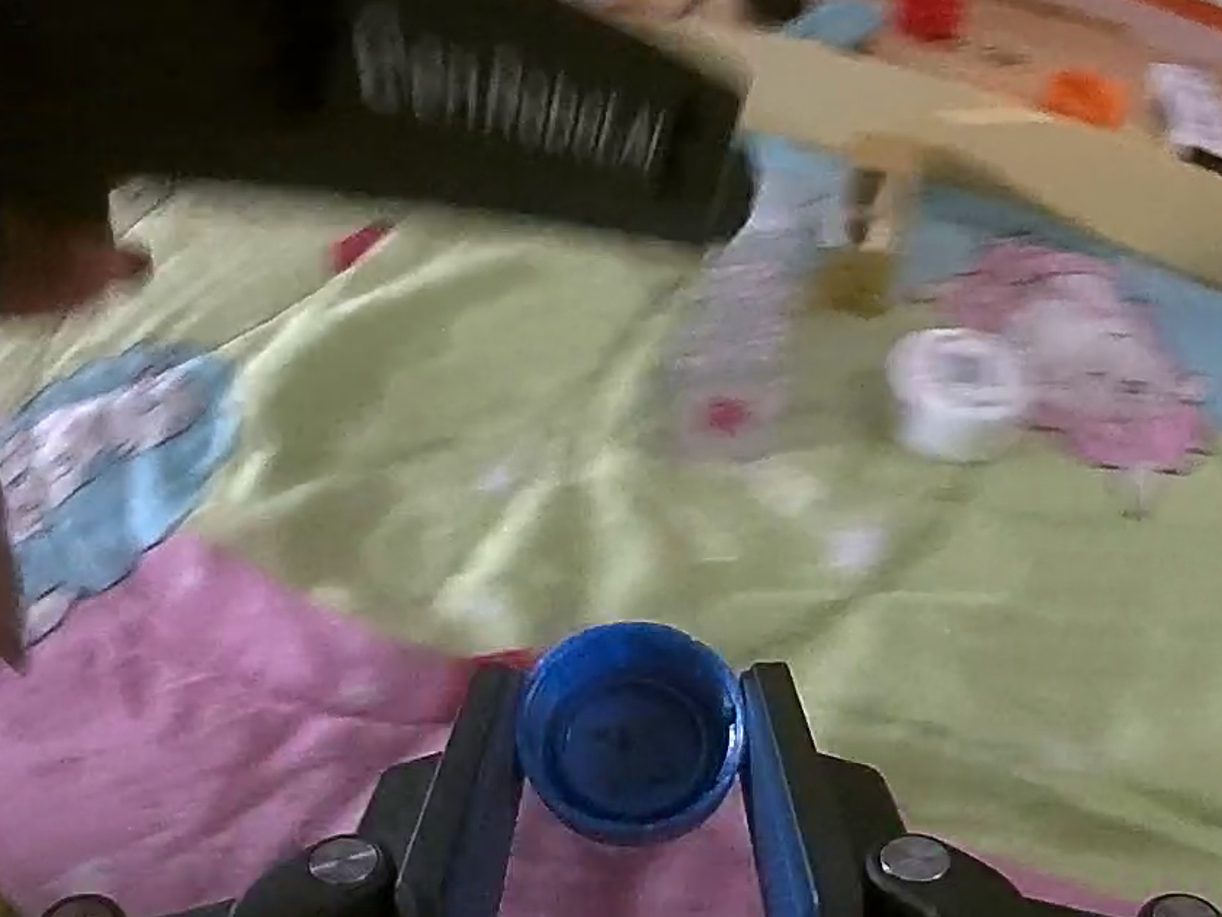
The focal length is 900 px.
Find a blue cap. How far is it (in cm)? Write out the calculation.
Location: (634, 717)
Edge pixels: (630, 622), (630, 843)
Size in the image = 843 - 622 = 221 px
Real size: about 2.9 cm
Distance = focal length * real size / size in the image = 900 * 2.9 / 221 = 11.8 cm
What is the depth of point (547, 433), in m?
0.18
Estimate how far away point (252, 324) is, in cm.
20.3
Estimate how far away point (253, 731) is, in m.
0.14
